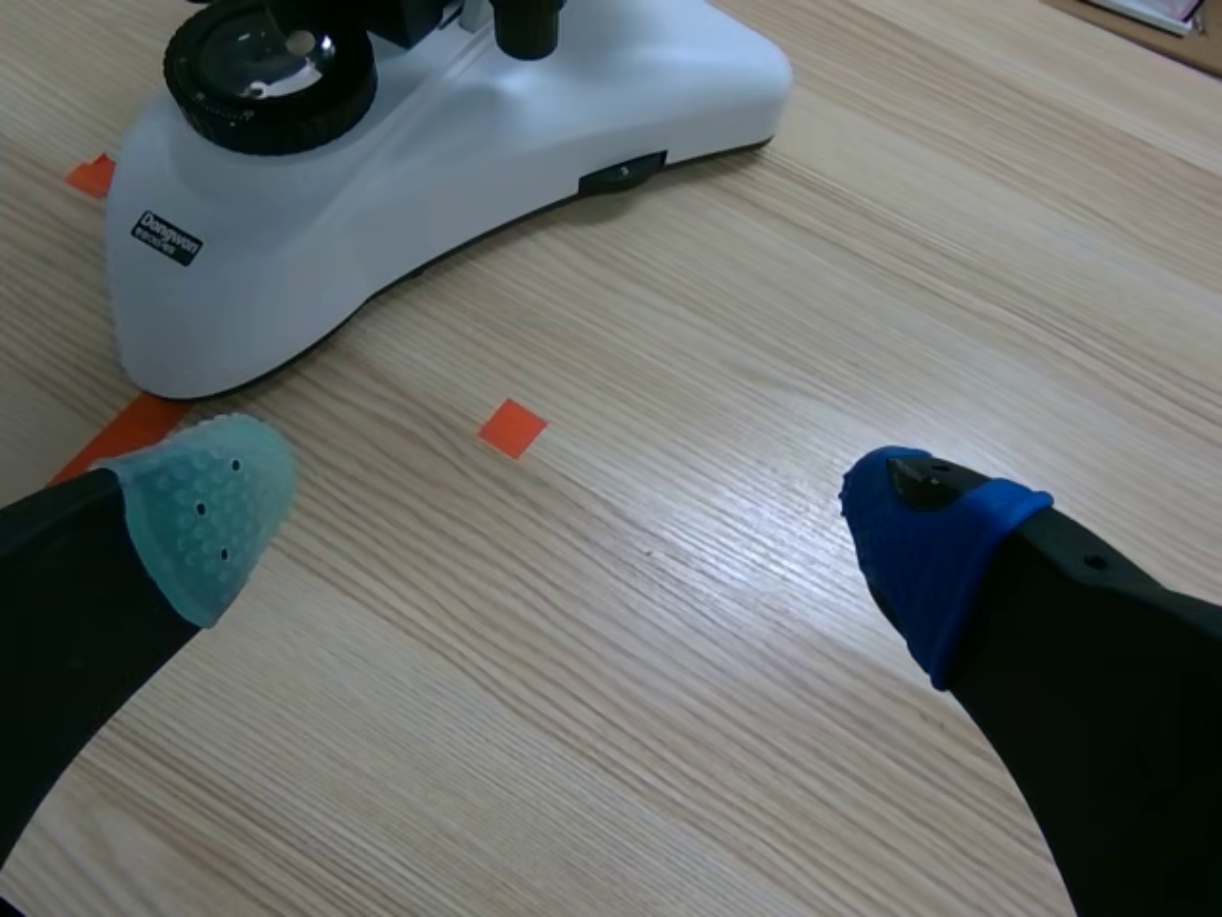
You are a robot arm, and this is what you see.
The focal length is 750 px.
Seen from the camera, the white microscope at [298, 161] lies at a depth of 241 mm.
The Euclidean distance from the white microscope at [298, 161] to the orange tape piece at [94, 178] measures 143 mm.
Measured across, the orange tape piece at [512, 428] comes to 19 mm.
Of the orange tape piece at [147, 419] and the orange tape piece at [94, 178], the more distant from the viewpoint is the orange tape piece at [94, 178].
